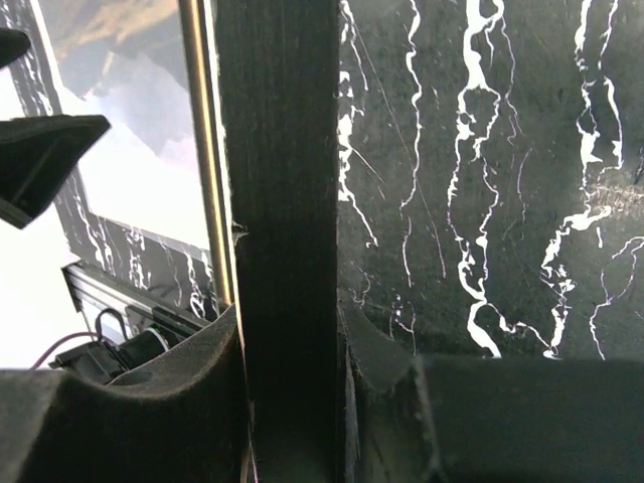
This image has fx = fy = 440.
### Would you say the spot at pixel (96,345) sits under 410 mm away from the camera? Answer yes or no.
No.

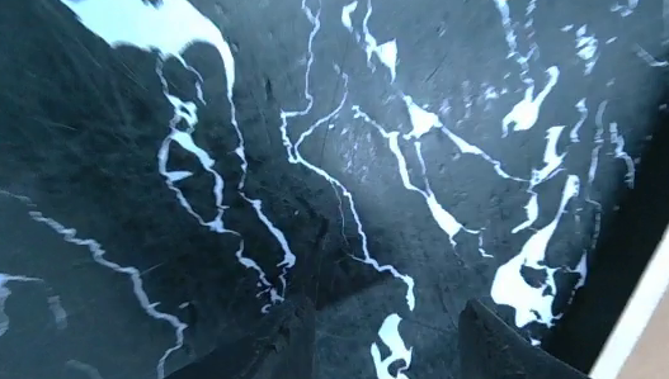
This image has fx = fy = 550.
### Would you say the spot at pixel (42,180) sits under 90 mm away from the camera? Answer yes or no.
No.

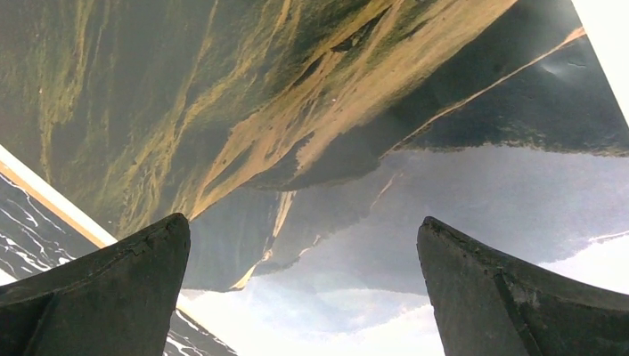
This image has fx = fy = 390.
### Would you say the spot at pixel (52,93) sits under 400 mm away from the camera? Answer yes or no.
Yes.

